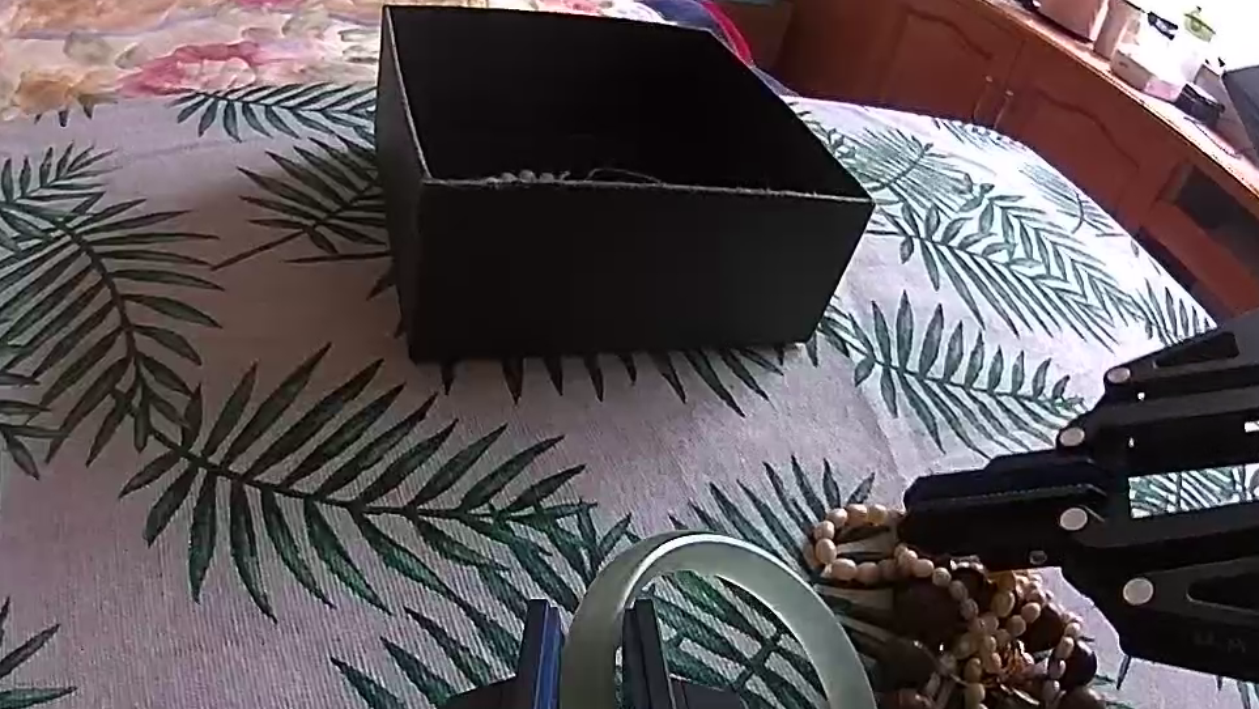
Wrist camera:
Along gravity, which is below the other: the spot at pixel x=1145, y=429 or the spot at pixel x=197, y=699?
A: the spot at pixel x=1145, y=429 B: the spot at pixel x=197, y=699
B
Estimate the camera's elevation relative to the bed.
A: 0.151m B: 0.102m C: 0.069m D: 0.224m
A
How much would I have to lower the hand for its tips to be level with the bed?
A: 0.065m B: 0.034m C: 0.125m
B
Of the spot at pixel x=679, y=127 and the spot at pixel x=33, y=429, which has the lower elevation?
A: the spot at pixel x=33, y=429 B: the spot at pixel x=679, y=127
A
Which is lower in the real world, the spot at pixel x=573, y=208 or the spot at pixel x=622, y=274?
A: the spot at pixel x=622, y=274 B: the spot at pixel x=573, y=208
A
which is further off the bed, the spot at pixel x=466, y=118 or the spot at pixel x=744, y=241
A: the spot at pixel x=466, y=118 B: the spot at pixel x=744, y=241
B
